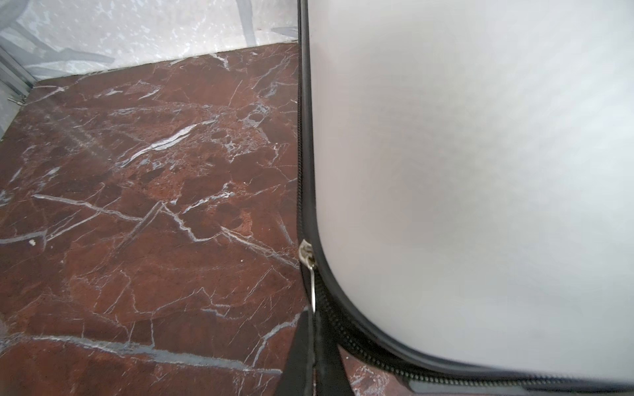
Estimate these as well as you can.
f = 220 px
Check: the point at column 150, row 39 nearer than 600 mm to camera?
yes

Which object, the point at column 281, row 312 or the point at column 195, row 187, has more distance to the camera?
the point at column 195, row 187

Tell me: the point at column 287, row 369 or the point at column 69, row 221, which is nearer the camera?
the point at column 287, row 369

